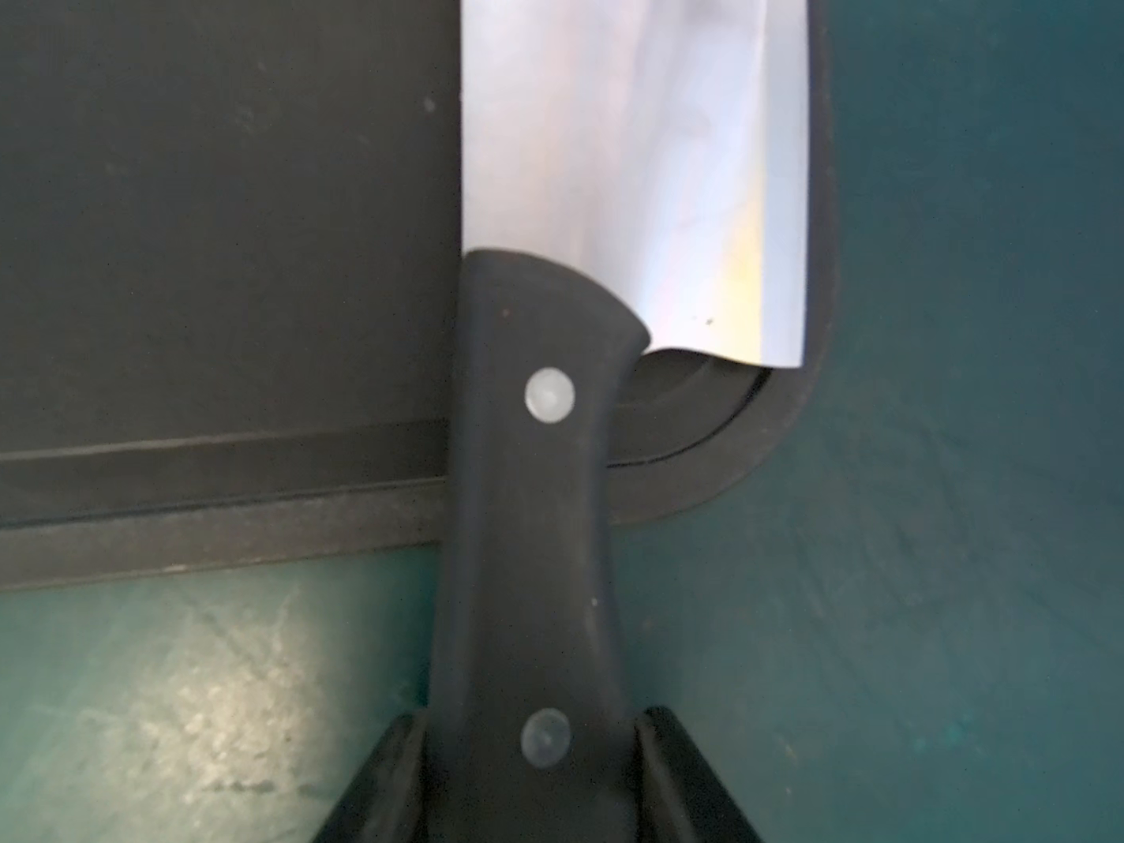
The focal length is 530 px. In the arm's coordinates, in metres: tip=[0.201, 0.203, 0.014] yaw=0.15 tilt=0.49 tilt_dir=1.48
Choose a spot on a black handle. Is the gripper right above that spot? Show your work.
Black handle: at (532, 830)
Where the gripper would land: (520, 760)
Gap right in the picture: about -0.001 m
Gap up in the picture: about -0.001 m
Picture right, in the arm's axes = (cos(yaw), sin(yaw)) = (cos(0.15), sin(0.15)) = (0.989, 0.149)
Picture up, in the arm's axes = (-sin(yaw), cos(yaw)) = (-0.149, 0.989)
Move = gap right * picture right + gap up * picture up = -0.001 * (0.989, 0.149) + (-0.001) * (-0.149, 0.989) = (-0.001, -0.001) m
New position = tip + move = (0.201, 0.203) + (-0.001, -0.001) = (0.200, 0.202) m
Length of the move = sqrt((-0.001)^2 + (-0.001)^2) = 0.001 m
Lined up (within 0.02 m)? 0.001 < 0.02, so yes
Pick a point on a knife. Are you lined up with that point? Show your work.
Knife: at (632, 106)
Where the gripper would land: (520, 760)
Gap right in the picture: about 0.020 m
Gap up in the picture: about 0.110 m
Picture right, in the arm's axes = (cos(yaw), sin(yaw)) = (cos(0.15), sin(0.15)) = (0.989, 0.149)
Picture up, in the arm's axes = (-sin(yaw), cos(yaw)) = (-0.149, 0.989)
Move = gap right * picture right + gap up * picture up = 0.020 * (0.989, 0.149) + 0.110 * (-0.149, 0.989) = (0.003, 0.112) m
New position = tip + move = (0.201, 0.203) + (0.003, 0.112) = (0.204, 0.315) m
Length of the move = sqrt(0.003^2 + 0.112^2) = 0.112 m
Lined up (within 0.02 m)? 0.112 >= 0.02, so no
